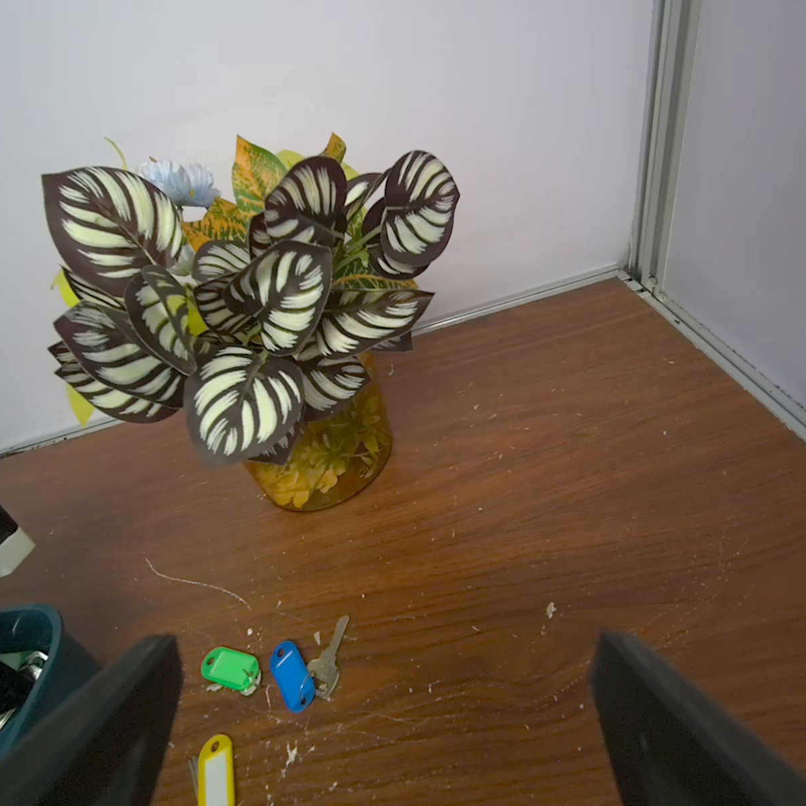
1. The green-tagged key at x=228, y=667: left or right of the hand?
Left
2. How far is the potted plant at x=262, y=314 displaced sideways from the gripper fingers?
Left by 5.6 centimetres
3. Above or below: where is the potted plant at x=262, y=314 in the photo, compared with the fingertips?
Above
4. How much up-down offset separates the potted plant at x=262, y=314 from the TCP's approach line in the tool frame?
Up by 2.5 centimetres
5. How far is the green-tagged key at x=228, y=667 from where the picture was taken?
Roughly 33.4 centimetres
